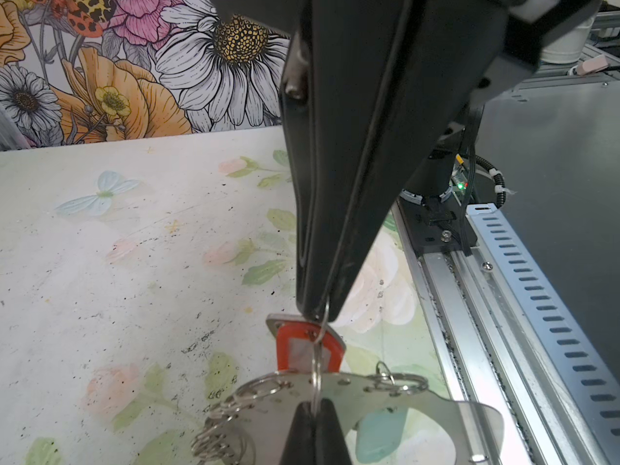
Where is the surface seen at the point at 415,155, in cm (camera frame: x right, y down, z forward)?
(2.5, -1.7, 7.7)

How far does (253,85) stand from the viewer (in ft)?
2.14

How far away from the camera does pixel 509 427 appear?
238mm

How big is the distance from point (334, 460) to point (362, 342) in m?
0.23

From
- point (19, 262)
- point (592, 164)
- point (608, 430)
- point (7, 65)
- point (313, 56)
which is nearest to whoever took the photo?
point (313, 56)

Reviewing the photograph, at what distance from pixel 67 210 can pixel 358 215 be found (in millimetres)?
540

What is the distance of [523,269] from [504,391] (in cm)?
12.7

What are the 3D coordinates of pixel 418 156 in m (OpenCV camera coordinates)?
(0.026, -0.017, 0.077)

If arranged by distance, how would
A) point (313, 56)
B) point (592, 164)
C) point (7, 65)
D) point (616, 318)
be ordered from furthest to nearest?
point (7, 65), point (592, 164), point (616, 318), point (313, 56)

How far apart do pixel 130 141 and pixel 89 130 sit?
15.9 cm

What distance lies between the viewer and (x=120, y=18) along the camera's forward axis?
1.906 feet

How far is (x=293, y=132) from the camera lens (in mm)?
110

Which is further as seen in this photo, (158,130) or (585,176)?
(158,130)

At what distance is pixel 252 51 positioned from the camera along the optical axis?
24.26 inches

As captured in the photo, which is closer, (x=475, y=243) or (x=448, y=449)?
(x=448, y=449)

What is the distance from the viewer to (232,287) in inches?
13.88

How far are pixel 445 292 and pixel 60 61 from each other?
0.75 metres

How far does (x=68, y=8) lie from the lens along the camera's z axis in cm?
56.9

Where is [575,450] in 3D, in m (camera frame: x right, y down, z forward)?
(0.184, 0.141, 0.223)

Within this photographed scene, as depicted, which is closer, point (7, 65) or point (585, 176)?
point (585, 176)

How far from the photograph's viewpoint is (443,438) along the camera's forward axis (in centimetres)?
23.6

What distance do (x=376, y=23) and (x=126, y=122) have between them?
2.498 ft

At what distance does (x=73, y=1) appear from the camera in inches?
22.19
